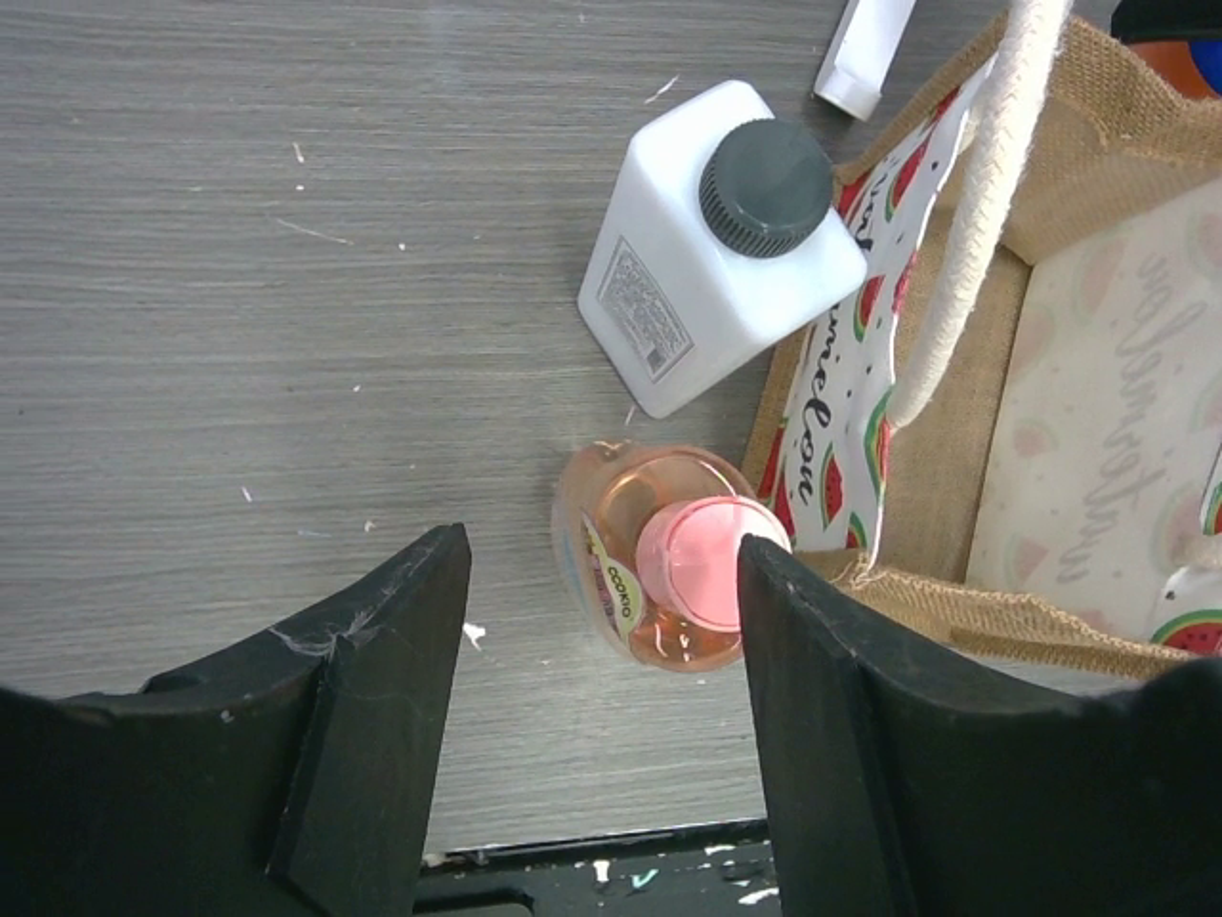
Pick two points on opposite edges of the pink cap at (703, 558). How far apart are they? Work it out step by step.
Actual size ≈ 2.9 cm
Edges: (673, 607), (742, 497)
Size in the image = sqrt((742 - 673)^2 + (607 - 497)^2) = 130 px
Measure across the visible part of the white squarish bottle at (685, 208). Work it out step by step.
Actual size ≈ 7.3 cm
Edges: (636, 134), (774, 343)
Size in the image = sqrt((774 - 636)^2 + (343 - 134)^2) = 250 px
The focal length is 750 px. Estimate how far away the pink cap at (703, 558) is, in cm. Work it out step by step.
Depth = focal length * actual size / size in the image = 750 * 2.9 / 130 = 16.7 cm
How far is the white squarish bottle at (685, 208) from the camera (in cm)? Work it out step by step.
Depth = focal length * actual size / size in the image = 750 * 7.3 / 250 = 21.9 cm
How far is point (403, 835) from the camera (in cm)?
10.6
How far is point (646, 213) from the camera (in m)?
0.229
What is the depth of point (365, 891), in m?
0.090
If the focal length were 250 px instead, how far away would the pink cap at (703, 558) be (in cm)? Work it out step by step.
Depth = focal length * actual size / size in the image = 250 * 2.9 / 130 = 5.6 cm
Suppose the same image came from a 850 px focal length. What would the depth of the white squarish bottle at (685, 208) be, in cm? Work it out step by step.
Depth = focal length * actual size / size in the image = 850 * 7.3 / 250 = 24.8 cm
